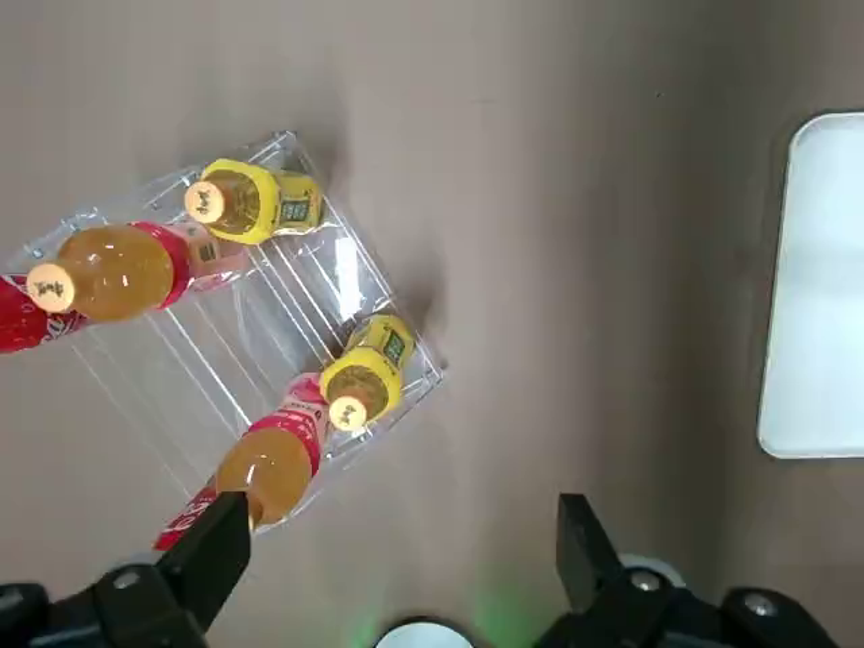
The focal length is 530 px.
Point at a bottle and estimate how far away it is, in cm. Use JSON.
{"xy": [361, 385], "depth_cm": 41.2}
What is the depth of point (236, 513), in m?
0.132
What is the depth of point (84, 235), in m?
0.336
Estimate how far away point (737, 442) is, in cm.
61.2
